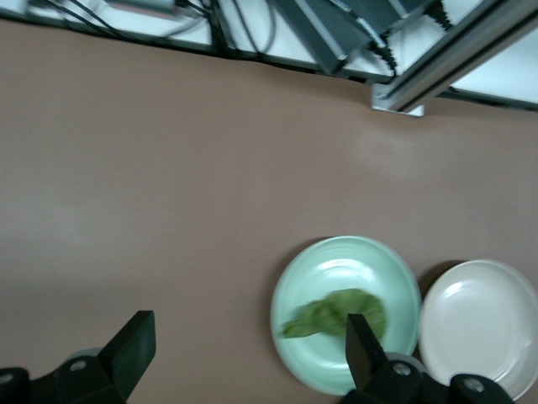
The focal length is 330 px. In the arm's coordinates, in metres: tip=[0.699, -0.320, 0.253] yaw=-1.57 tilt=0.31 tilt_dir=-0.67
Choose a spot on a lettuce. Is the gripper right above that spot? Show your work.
Lettuce: at (336, 311)
Going straight down, the gripper lands at: (225, 284)
Gap right in the picture: about 0.142 m
Gap up in the picture: about -0.037 m
Picture right, in the arm's axes = (cos(yaw), sin(yaw)) = (cos(-1.57), sin(-1.57)) = (0.001, -1.000)
Picture up, in the arm's axes = (-sin(yaw), cos(yaw)) = (1.000, 0.001)
Move = gap right * picture right + gap up * picture up = 0.142 * (0.001, -1.000) + (-0.037) * (1.000, 0.001) = (-0.037, -0.142) m
Target = tip + move = (0.699, -0.320) + (-0.037, -0.142) = (0.662, -0.462) m
Distance to move = sqrt((-0.037)^2 + (-0.142)^2) = 0.147 m
Lined up (within 0.02 m)? 0.147 >= 0.02, so no
